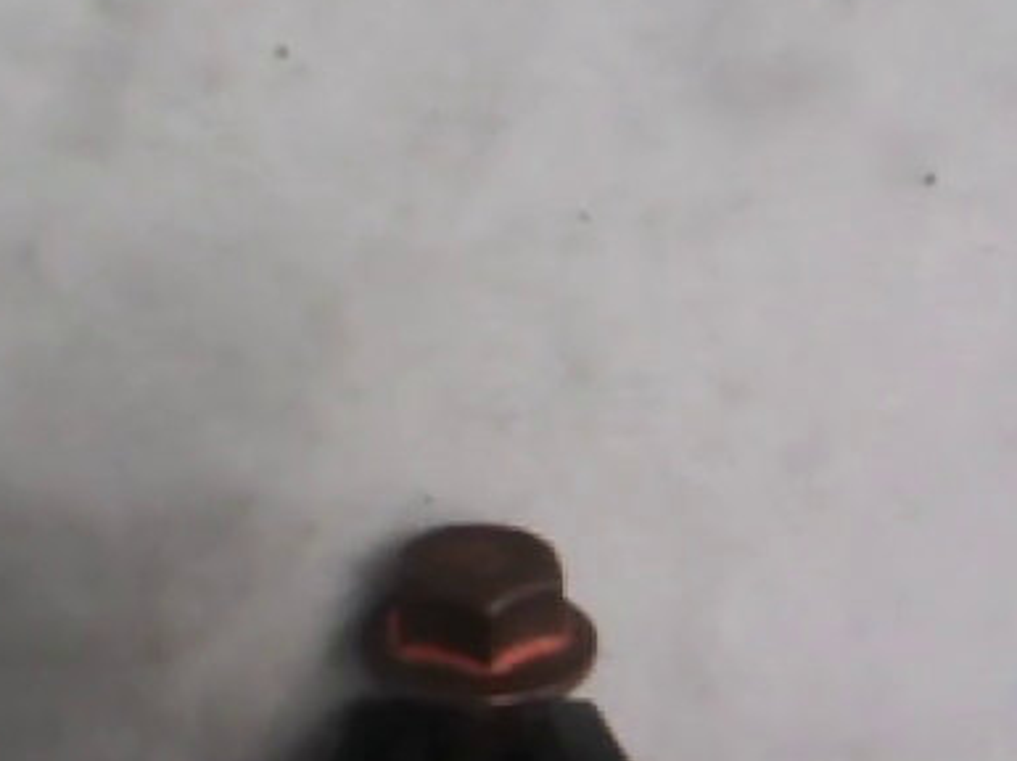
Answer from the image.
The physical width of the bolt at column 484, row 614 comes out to 2.0 cm.
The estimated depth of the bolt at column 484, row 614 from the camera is 10.8 cm.
